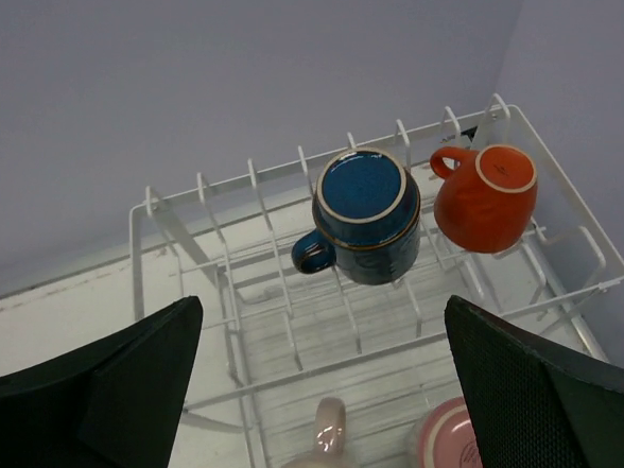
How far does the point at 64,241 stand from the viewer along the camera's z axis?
0.57 m

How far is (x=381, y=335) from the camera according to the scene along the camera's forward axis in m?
0.49

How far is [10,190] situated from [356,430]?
47.1cm

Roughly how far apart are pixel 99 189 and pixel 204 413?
0.969 ft

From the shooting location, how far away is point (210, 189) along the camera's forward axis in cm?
31.8

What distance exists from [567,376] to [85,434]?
3.57 inches

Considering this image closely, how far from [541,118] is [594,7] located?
0.13 m

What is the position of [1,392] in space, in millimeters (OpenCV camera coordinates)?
(-50, 26, 67)

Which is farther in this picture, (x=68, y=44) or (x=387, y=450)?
(x=387, y=450)

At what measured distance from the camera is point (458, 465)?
0.29 metres

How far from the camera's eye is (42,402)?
6.8 centimetres

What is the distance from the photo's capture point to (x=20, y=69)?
1.218ft

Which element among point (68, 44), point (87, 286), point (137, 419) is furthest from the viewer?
point (87, 286)

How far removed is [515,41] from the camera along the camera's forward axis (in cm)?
49.2

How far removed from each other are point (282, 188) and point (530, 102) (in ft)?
1.11

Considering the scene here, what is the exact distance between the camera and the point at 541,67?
0.46 m

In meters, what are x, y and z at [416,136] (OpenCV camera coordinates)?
(0.082, -0.076, 0.325)

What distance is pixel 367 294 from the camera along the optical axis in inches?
20.54

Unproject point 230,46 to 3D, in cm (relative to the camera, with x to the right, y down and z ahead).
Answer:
(-7.8, -18.2, 40.8)

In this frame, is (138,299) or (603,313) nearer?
(138,299)

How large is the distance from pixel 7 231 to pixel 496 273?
613 mm

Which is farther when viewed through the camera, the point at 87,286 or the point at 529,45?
the point at 87,286

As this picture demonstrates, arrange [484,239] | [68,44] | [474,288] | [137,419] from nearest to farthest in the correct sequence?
1. [137,419]
2. [484,239]
3. [68,44]
4. [474,288]
